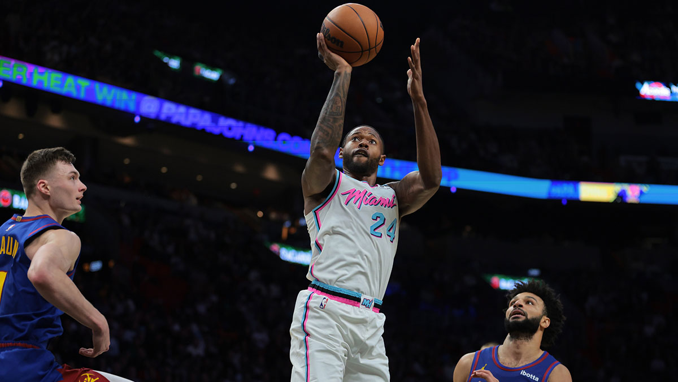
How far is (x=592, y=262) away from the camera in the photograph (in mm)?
25203

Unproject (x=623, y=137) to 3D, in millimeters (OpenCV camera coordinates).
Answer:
(11735, -2191, 27438)

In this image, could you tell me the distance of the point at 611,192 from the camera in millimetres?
22656

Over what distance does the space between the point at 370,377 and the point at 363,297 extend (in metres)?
0.42

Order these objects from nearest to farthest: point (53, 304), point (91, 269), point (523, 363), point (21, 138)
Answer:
point (53, 304) → point (523, 363) → point (91, 269) → point (21, 138)

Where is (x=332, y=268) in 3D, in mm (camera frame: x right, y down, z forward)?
(-35, 417, 3582)

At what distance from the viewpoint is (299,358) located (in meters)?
3.43

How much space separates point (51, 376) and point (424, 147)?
225 cm

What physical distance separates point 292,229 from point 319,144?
17124mm

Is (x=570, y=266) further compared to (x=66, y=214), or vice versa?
(x=570, y=266)

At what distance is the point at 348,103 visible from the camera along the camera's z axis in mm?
22594

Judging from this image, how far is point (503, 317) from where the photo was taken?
61.2 ft

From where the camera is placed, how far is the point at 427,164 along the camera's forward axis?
381cm

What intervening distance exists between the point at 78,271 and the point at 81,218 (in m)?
1.73

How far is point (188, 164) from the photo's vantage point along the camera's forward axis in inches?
824

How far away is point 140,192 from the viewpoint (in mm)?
18047

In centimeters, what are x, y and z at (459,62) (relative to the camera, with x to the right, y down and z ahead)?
(508, -541, 2803)

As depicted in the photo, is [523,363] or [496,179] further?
[496,179]

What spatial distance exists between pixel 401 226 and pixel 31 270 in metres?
21.1

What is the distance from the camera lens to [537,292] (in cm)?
470

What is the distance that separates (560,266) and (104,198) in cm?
1670

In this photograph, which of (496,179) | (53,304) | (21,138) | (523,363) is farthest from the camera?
(496,179)

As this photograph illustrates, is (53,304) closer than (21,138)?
Yes
